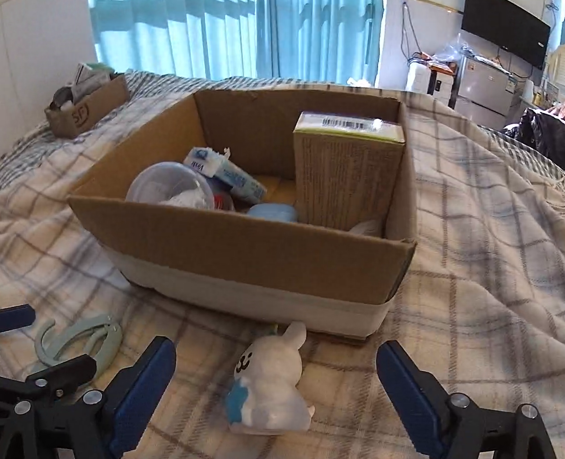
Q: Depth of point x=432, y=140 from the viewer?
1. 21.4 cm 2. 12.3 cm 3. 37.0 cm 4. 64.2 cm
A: 3.
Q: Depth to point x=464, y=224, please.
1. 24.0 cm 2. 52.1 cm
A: 1.
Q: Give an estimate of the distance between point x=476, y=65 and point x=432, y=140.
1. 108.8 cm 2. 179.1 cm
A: 2.
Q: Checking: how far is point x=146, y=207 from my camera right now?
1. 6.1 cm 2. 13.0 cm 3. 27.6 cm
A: 2.
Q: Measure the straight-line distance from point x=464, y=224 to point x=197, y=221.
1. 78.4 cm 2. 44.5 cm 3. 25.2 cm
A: 3.
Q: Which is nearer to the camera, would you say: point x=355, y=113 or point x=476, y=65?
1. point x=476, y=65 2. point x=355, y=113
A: 2.
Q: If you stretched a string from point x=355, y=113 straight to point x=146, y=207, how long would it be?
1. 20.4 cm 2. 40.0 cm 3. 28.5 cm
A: 1.
